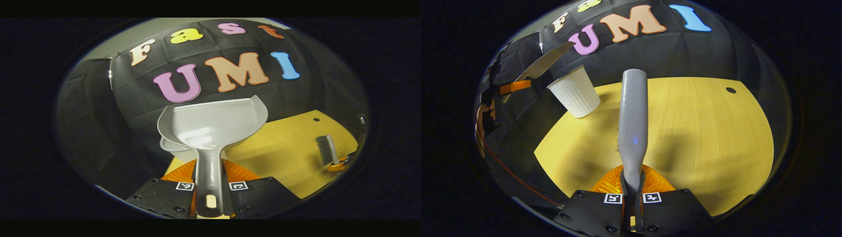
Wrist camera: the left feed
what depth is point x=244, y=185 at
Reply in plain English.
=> The estimated depth of point x=244, y=185 from the camera is 0.065 meters.
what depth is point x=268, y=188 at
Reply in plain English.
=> The estimated depth of point x=268, y=188 from the camera is 0.055 meters.
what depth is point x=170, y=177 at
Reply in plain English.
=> The estimated depth of point x=170, y=177 from the camera is 0.085 meters.
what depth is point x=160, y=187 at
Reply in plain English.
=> The estimated depth of point x=160, y=187 from the camera is 0.059 meters.
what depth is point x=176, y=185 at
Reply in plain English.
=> The estimated depth of point x=176, y=185 from the camera is 0.065 meters.
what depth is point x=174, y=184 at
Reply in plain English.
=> The estimated depth of point x=174, y=184 from the camera is 0.067 meters.
